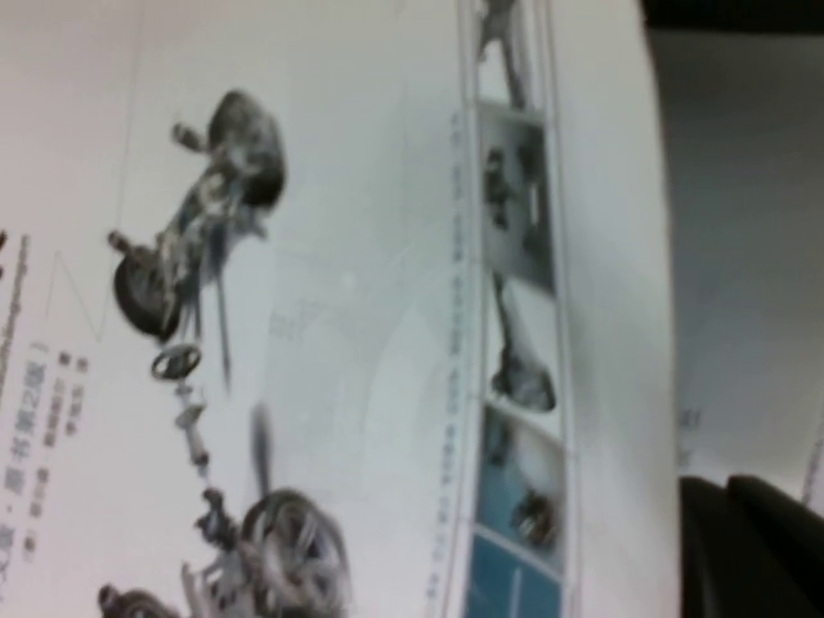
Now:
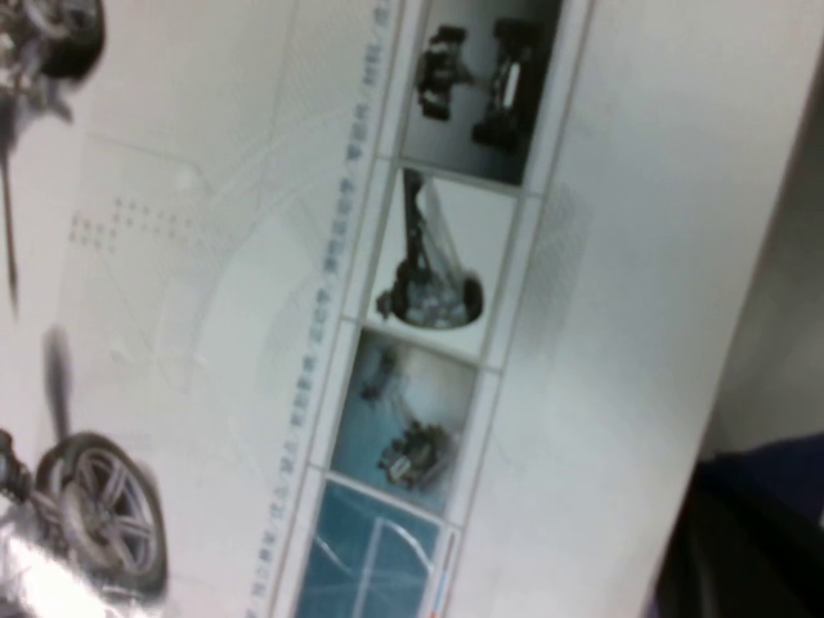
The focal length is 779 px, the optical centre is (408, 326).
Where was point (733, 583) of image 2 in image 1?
on the gripper
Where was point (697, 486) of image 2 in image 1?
on the gripper
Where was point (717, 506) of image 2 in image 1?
on the gripper
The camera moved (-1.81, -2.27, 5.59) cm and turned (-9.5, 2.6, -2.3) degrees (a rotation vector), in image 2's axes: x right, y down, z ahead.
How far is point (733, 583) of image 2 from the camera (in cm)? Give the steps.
In image 1: it moves with the camera, so can't triangulate
Depth ≈ 8.6 cm
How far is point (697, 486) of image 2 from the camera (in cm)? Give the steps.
In image 1: it moves with the camera, so can't triangulate
Depth ≈ 11.0 cm
